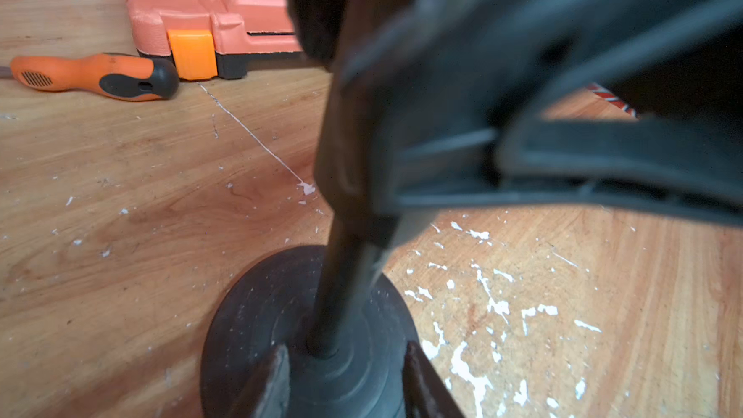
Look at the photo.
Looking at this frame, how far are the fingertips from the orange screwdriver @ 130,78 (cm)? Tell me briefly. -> 25.4 cm.
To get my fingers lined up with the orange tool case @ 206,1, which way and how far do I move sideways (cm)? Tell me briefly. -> 12.8 cm to the left, more or less.
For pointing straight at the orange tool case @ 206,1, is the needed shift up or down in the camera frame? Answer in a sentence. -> It has to go up to point at the orange tool case @ 206,1.
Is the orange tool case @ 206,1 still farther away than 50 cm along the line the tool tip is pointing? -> no
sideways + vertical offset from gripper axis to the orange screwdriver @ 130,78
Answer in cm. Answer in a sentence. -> Move the gripper 17.0 cm to the left and 6.4 cm up.
